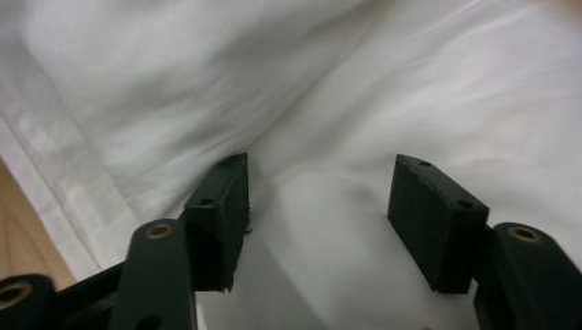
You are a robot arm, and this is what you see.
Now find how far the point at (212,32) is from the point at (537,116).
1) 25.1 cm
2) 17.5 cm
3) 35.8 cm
2)
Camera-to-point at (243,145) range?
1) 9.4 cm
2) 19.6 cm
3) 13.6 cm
3)
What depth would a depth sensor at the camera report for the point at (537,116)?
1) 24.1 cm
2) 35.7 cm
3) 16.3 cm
3)
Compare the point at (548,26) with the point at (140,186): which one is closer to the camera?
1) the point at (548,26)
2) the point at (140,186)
2)
